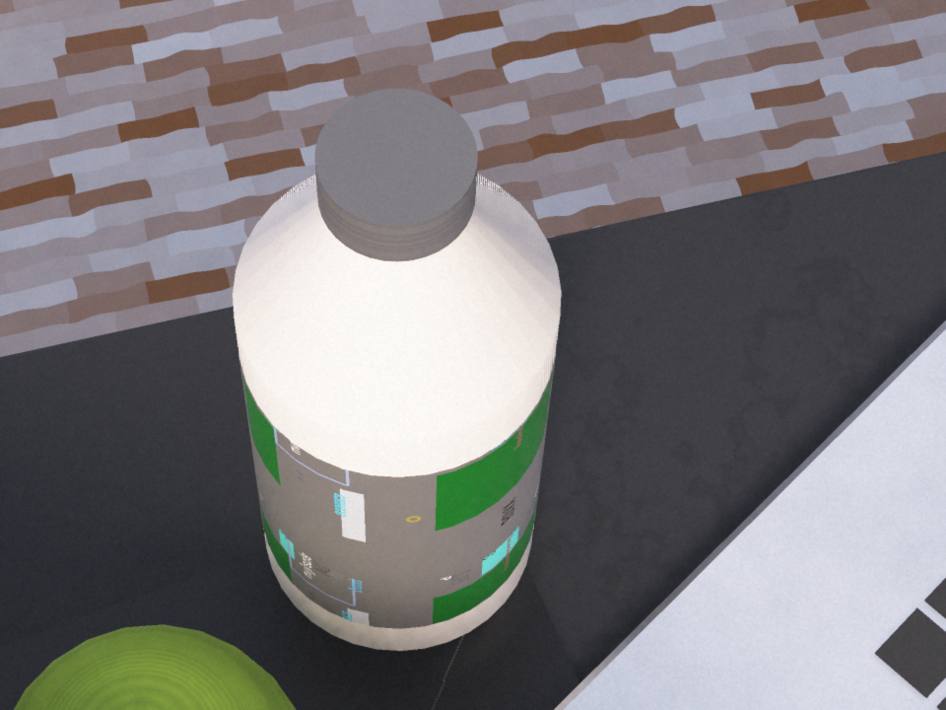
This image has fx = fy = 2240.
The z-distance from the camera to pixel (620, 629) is 551 mm.
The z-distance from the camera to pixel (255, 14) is 1421 mm.
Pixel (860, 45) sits 1421 mm from the camera.
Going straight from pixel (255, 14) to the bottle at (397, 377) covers 1018 mm.
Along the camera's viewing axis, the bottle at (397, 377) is 435 mm out.
